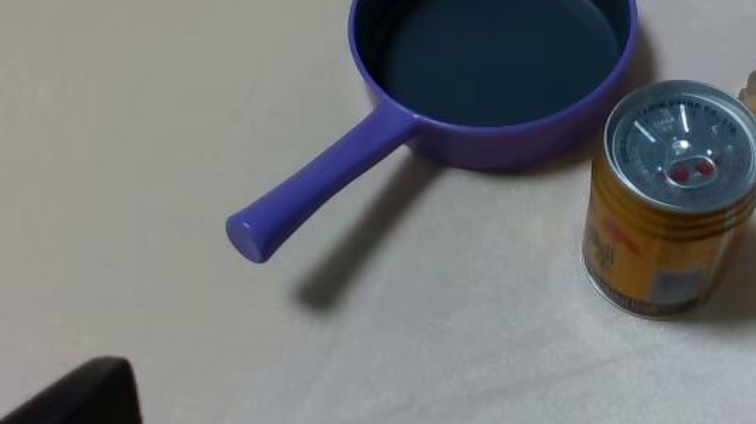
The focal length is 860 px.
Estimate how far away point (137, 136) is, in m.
0.455
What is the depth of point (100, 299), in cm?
40.6
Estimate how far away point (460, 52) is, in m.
0.466
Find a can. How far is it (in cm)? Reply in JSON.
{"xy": [679, 159], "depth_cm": 32.8}
